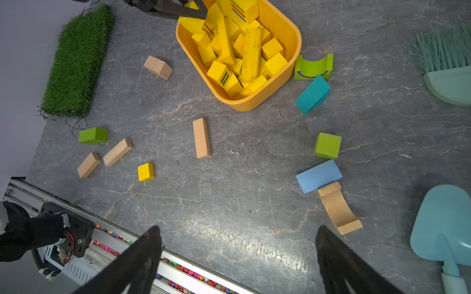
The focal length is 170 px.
1. Determine whether the orange tub near [283, 30] is within 21 centimetres of the end-effector fingertips.
no
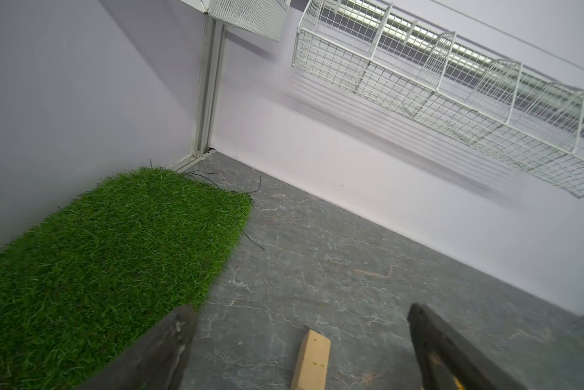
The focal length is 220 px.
2. Determine whether the plain tan wooden block near [311, 368] is within 10 centimetres of the end-effector fingertips.
no
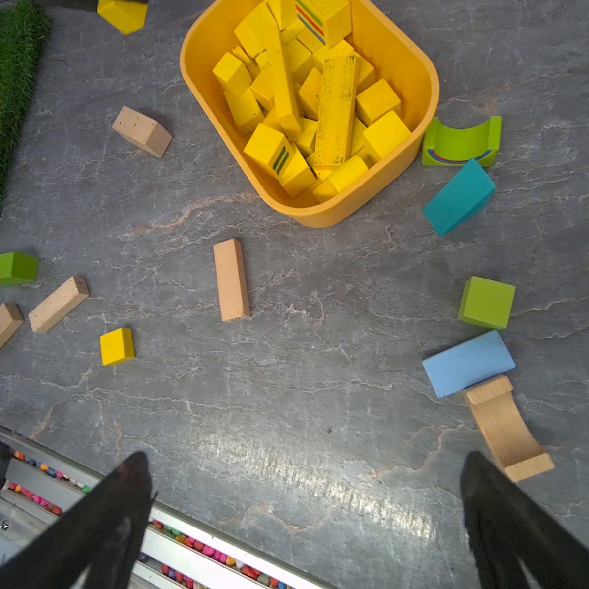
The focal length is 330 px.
3. Determine whether the orange tub near [399, 61] is within 20 centimetres of the end-effector fingertips.
no
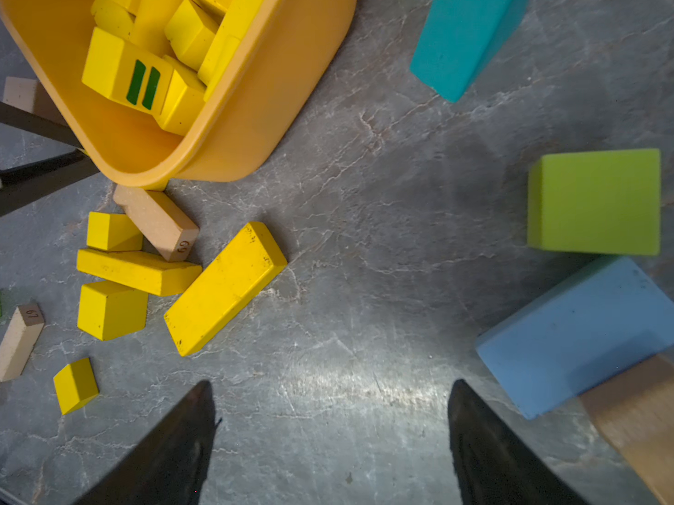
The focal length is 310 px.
4. Determine whether the lime-green block near [593, 193] is within 5 centimetres of the end-effector fingertips.
no
